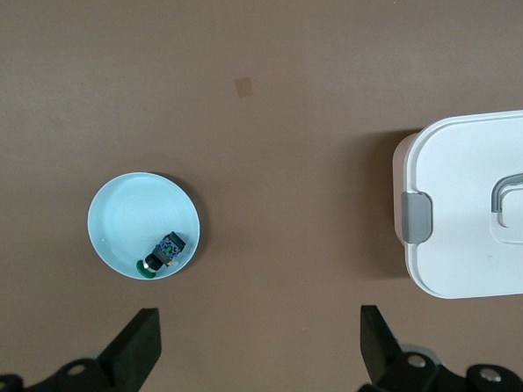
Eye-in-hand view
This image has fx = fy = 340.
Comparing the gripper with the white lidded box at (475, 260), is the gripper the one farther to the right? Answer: no
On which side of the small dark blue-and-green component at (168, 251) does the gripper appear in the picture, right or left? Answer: right
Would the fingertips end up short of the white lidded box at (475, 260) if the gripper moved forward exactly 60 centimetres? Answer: no
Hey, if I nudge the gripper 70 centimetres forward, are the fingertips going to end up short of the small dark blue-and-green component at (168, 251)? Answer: no
